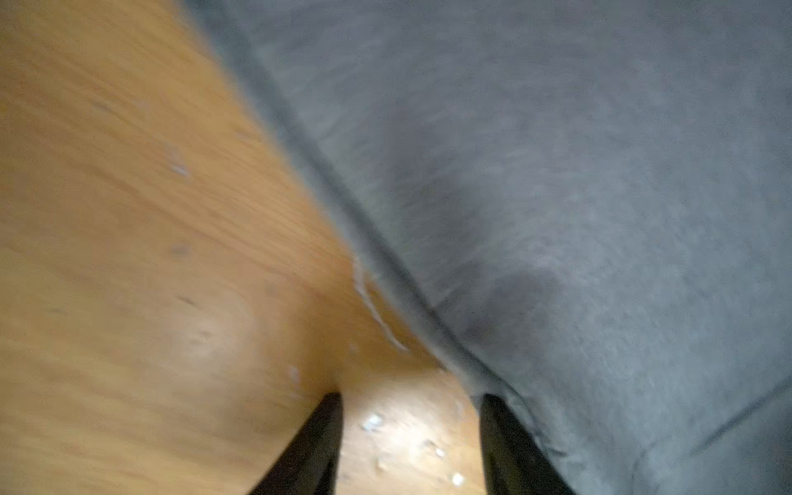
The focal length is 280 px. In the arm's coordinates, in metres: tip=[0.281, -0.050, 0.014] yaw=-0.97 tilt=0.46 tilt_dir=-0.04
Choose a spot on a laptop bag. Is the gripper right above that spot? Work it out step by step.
Laptop bag: pixel (600, 214)
Going straight down, the gripper lands at: (391, 387)
Offset right in the picture: about 0.064 m
Offset up in the picture: about 0.059 m
Picture right, in the arm's axes = (cos(yaw), sin(yaw)) = (cos(-0.97), sin(-0.97)) = (0.565, -0.825)
Picture up, in the arm's axes = (-sin(yaw), cos(yaw)) = (0.825, 0.565)
Move = offset right * picture right + offset up * picture up = 0.064 * (0.565, -0.825) + 0.059 * (0.825, 0.565) = (0.085, -0.019) m
Target = tip + move = (0.281, -0.050) + (0.085, -0.019) = (0.366, -0.069) m
Length of the move = sqrt(0.085^2 + (-0.019)^2) = 0.087 m
Lined up (within 0.02 m)? 0.087 >= 0.02, so no
